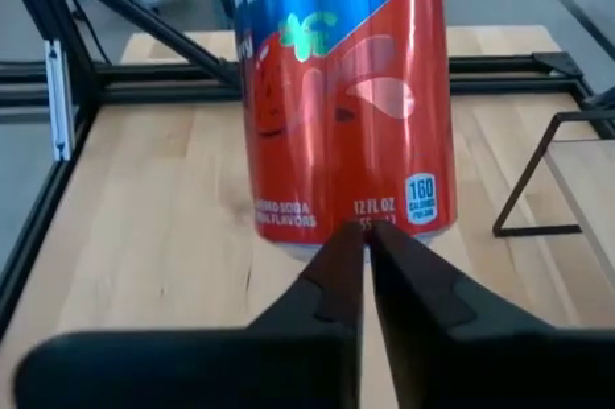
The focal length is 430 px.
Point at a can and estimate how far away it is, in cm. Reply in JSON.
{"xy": [342, 28], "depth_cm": 12.1}
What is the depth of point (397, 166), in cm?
12.6
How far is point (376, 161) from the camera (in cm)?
12.5
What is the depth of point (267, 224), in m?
0.135
